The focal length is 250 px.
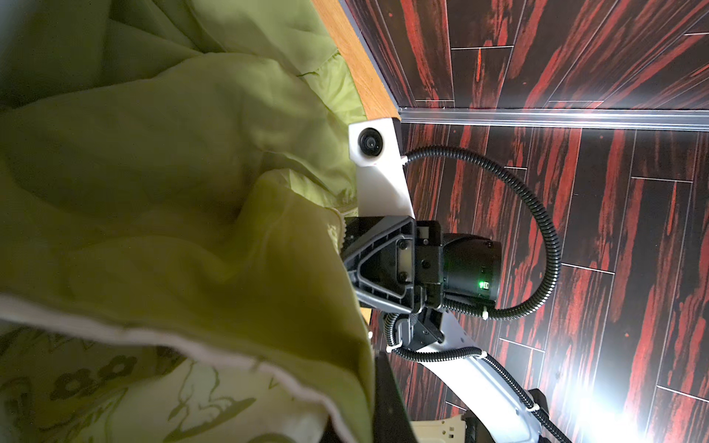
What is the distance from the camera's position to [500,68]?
1.715 ft

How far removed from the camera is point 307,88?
0.910ft

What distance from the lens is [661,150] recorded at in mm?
599

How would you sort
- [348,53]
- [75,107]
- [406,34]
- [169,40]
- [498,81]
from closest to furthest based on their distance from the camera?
[75,107] → [169,40] → [348,53] → [406,34] → [498,81]

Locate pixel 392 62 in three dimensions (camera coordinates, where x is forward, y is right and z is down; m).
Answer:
(0.569, 0.061, -0.350)

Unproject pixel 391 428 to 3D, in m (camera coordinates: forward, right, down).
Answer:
(0.063, 0.006, 0.048)

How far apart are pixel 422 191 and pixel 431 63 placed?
34.2 centimetres

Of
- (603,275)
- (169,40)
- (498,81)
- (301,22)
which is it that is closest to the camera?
(169,40)

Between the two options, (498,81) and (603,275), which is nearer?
(498,81)

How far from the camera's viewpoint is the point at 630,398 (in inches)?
23.72

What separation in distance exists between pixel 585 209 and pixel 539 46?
41.8cm

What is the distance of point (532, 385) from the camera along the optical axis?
2.220 feet

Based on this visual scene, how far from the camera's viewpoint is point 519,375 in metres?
0.69

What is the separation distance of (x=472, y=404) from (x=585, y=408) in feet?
1.85

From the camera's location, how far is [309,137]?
29.8 centimetres

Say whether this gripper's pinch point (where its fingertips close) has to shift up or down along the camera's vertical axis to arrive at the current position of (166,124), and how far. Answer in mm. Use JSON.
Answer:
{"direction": "up", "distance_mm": 114}

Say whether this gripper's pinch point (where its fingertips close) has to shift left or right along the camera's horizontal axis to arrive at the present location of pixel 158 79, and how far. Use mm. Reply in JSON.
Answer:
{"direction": "left", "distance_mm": 131}

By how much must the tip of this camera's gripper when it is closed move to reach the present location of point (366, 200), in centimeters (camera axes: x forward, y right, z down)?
(12.1, 0.1, -7.2)

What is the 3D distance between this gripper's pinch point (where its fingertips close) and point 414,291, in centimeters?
10.0

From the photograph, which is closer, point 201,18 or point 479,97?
point 201,18

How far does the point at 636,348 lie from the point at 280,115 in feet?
2.96

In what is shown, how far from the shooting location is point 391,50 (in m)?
0.53

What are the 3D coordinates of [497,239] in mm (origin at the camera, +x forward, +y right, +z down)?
(717, 378, 35)

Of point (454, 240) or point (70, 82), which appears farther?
point (454, 240)

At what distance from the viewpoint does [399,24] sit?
0.45 m

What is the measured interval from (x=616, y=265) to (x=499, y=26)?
604mm

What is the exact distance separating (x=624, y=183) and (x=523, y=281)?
32.8 cm
